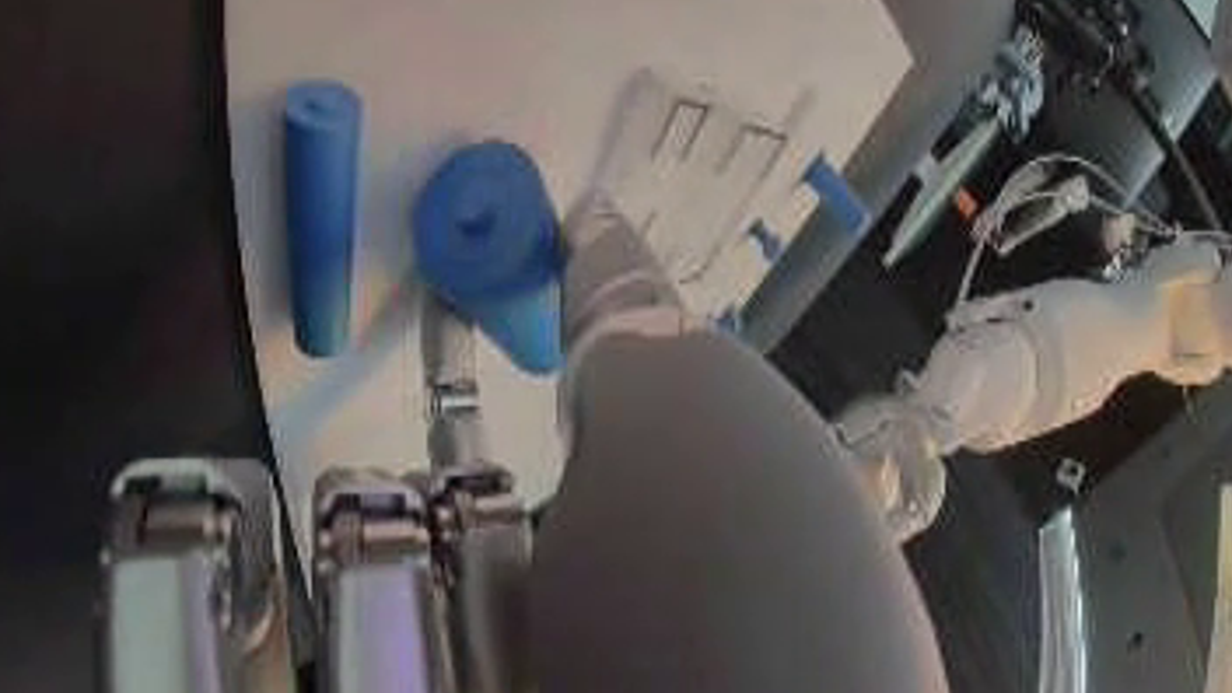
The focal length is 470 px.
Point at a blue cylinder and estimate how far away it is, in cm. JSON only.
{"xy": [323, 117], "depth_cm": 6.6}
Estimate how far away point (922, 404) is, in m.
0.355
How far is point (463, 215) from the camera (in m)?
0.110
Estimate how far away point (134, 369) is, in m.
0.089
